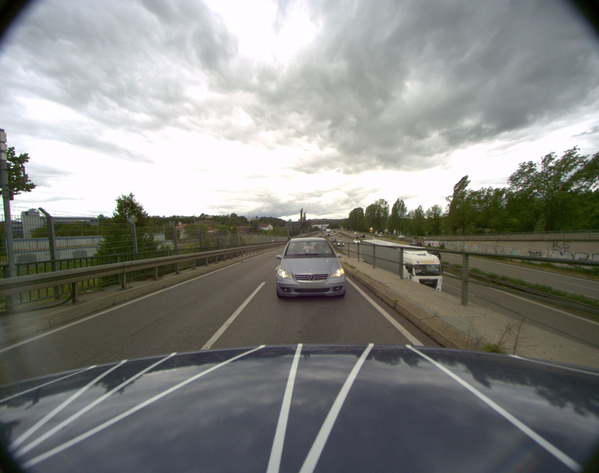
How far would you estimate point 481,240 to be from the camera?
135 ft

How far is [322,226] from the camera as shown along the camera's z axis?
68999 millimetres

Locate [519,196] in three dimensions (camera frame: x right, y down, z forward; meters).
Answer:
(46.39, -8.90, 44.63)

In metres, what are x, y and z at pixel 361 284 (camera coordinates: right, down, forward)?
(1.93, 1.45, 6.68)

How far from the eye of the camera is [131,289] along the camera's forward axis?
6.86m

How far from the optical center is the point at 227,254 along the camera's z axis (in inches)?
566

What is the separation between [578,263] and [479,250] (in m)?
15.5

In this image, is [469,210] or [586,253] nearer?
[586,253]

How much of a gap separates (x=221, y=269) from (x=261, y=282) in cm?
477

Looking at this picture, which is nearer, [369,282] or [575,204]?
[369,282]

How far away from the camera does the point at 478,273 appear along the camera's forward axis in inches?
939

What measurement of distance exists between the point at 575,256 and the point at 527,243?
19.8 ft

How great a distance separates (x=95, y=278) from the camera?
5337 millimetres

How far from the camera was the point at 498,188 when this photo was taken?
158 feet

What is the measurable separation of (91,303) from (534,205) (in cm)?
6101

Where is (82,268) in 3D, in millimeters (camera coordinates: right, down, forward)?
(-5892, 816, 5692)

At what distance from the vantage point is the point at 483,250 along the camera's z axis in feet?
134

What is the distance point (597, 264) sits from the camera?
2465cm

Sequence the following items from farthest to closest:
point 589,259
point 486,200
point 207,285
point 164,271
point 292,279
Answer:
point 486,200, point 589,259, point 164,271, point 207,285, point 292,279

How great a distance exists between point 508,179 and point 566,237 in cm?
2046

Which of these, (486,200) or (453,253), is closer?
(453,253)

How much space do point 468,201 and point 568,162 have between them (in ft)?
54.7

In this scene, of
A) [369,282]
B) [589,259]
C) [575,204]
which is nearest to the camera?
[369,282]
